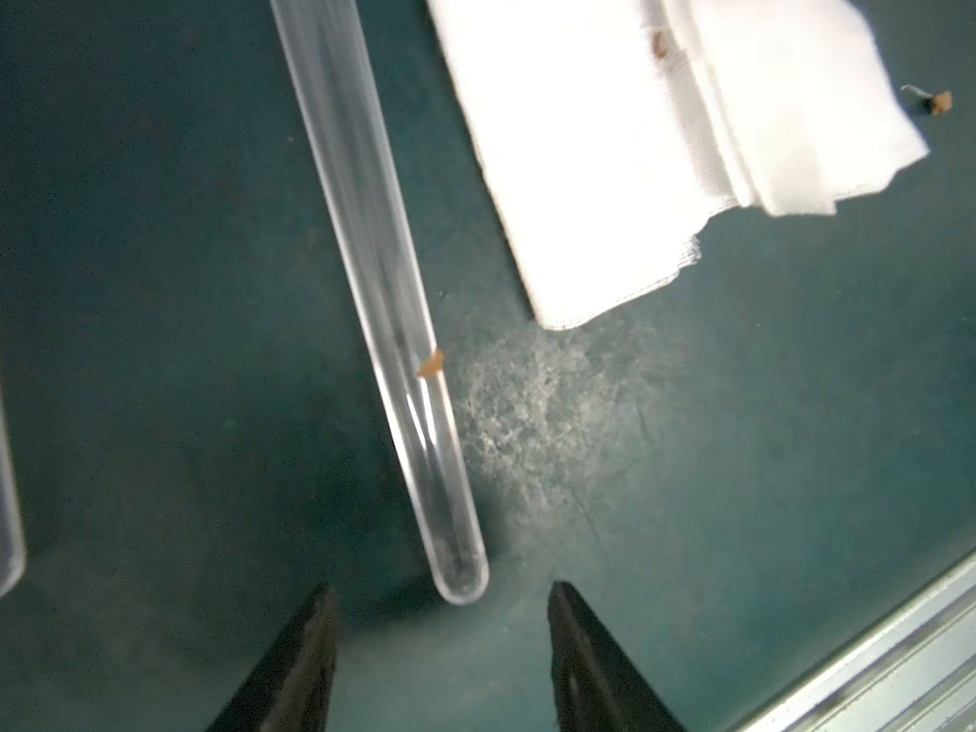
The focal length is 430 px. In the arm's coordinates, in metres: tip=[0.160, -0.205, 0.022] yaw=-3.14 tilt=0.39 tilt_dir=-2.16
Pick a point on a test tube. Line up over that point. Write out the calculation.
Test tube: at (317, 25)
Spot straight below the gripper: (428, 572)
Offset right in the picture ≈ -0.023 m
Offset up in the picture ≈ 0.116 m
Picture right, in the arm's axes = (cos(yaw), sin(yaw)) = (cos(-3.14), sin(-3.14)) = (-1.000, -0.002)
Picture up, in the arm's axes = (-sin(yaw), cos(yaw)) = (0.002, -1.000)
Move = offset right × picture right + offset up × picture up = -0.023 × (-1.000, -0.002) + 0.116 × (0.002, -1.000) = (0.023, -0.116) m
Goal = tip + move = (0.160, -0.205) + (0.023, -0.116) = (0.183, -0.321) m
Distance to move = √(0.023² + (-0.116)²) = 0.118 m
Lined up before the move (within 0.02 m)? 0.118 ≥ 0.02, so no
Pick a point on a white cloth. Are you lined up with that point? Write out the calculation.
White cloth: at (646, 116)
Spot straight below the gripper: (428, 572)
Offset right in the picture ≈ 0.053 m
Offset up in the picture ≈ 0.106 m
Picture right, in the arm's axes = (cos(yaw), sin(yaw)) = (cos(-3.14), sin(-3.14)) = (-1.000, -0.002)
Picture up, in the arm's axes = (-sin(yaw), cos(yaw)) = (0.002, -1.000)
Move = offset right × picture right + offset up × picture up = 0.053 × (-1.000, -0.002) + 0.106 × (0.002, -1.000) = (-0.053, -0.106) m
Goal = tip + move = (0.160, -0.205) + (-0.053, -0.106) = (0.107, -0.311) m
Distance to move = √((-0.053)² + (-0.106)²) = 0.119 m
Lined up (within 0.02 m)? 0.119 ≥ 0.02, so no
